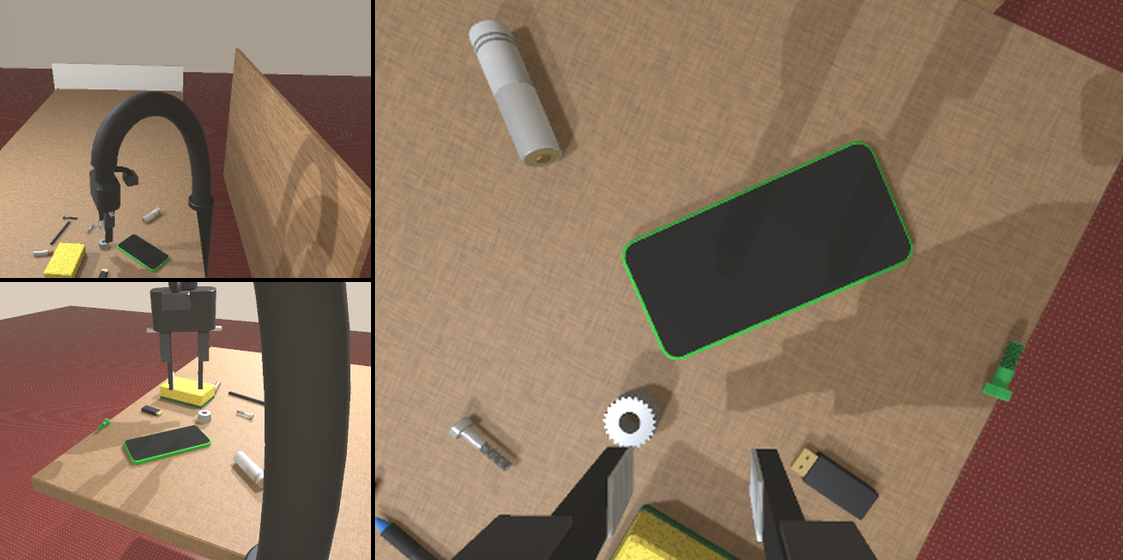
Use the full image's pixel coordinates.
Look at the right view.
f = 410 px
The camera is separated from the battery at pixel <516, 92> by 20.8 centimeters.
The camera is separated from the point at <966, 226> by 23.6 centimeters.
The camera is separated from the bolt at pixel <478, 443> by 21.0 centimeters.
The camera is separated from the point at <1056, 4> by 94.8 centimeters.
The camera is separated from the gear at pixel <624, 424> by 21.2 centimeters.
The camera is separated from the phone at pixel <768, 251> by 22.2 centimeters.
